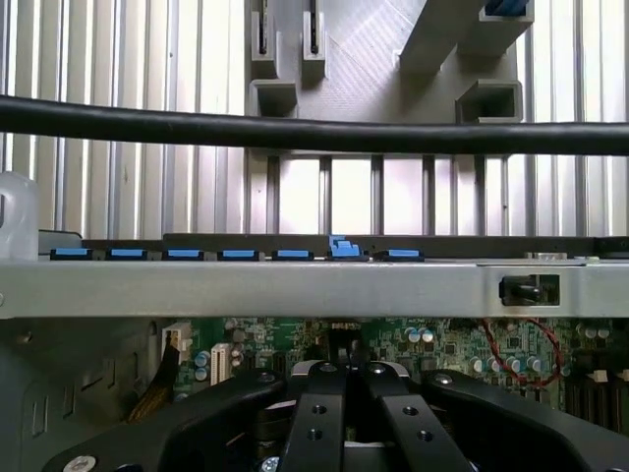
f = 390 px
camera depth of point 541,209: 29.7 cm
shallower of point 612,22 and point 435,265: point 435,265
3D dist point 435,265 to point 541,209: 22.6 cm
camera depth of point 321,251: 27.3 cm
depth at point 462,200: 29.5 cm
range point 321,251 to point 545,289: 16.5 cm
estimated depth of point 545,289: 12.2 cm
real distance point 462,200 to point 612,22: 18.9 cm
